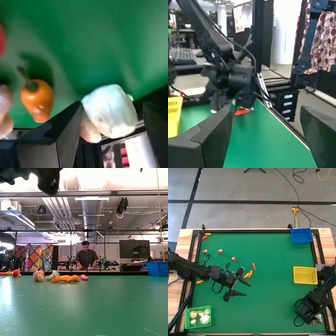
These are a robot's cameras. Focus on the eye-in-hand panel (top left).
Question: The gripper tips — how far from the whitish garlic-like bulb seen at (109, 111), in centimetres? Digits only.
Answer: 1.7

